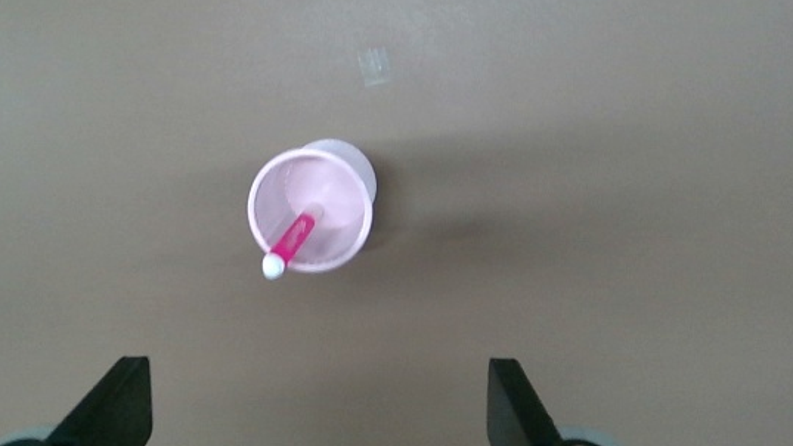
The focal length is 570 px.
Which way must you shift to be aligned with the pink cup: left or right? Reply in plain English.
I'm going with left.

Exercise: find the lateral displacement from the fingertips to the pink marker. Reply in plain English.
4cm left, approximately.

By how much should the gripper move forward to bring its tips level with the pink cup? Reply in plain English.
About 31cm.

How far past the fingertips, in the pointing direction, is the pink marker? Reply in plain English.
Around 26cm forward.

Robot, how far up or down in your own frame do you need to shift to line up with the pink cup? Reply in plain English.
Should be 2cm up.

